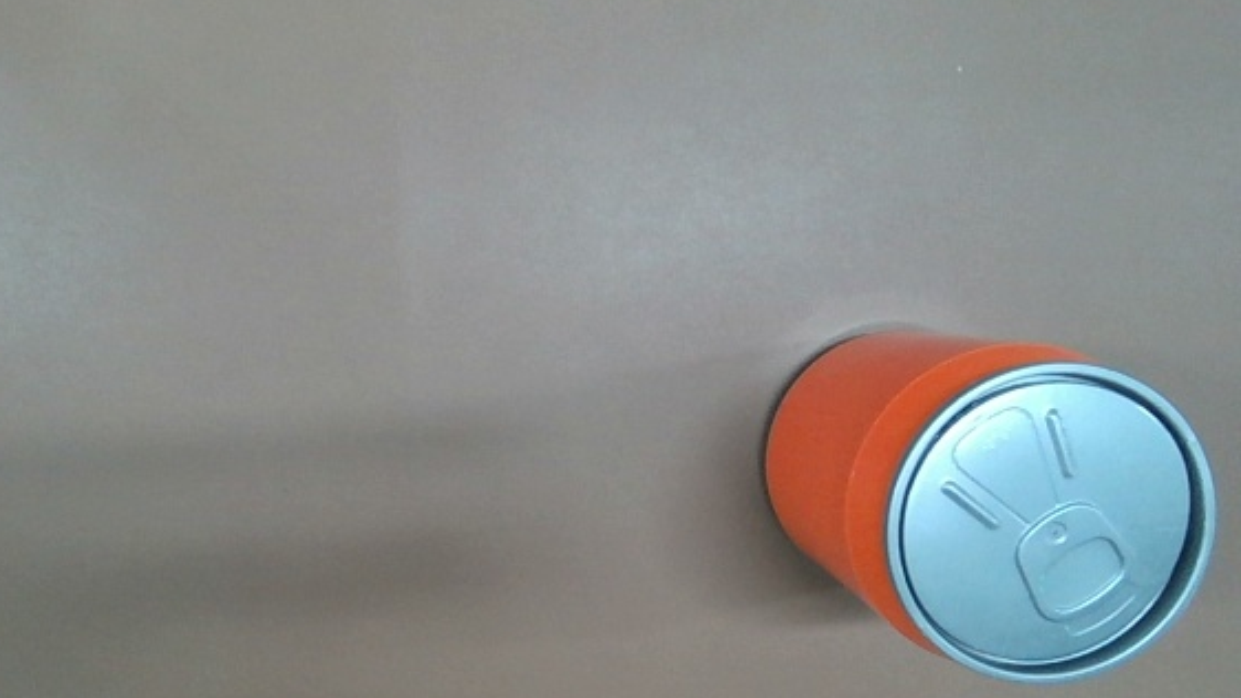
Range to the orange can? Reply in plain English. Around 43.6 centimetres.
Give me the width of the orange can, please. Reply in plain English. I'd say 16.9 centimetres.
